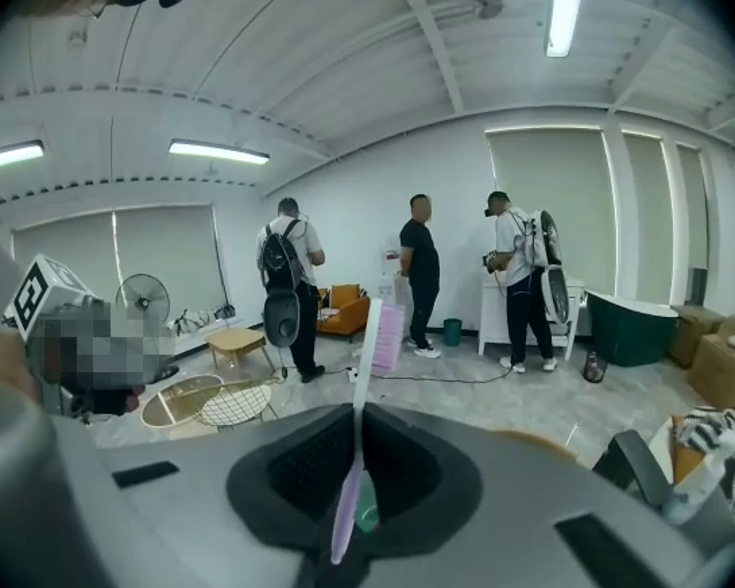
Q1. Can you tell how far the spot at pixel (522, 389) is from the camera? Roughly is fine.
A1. The spot at pixel (522, 389) sits about 132 cm away.

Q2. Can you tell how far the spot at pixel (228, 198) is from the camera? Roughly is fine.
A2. The spot at pixel (228, 198) sits about 314 cm away.

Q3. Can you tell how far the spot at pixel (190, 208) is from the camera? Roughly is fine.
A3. The spot at pixel (190, 208) sits about 267 cm away.

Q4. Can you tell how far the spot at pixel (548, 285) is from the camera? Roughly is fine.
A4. The spot at pixel (548, 285) sits about 128 cm away.

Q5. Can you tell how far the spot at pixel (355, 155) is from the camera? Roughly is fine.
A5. The spot at pixel (355, 155) sits about 263 cm away.

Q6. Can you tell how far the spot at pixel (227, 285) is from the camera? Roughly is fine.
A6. The spot at pixel (227, 285) sits about 326 cm away.

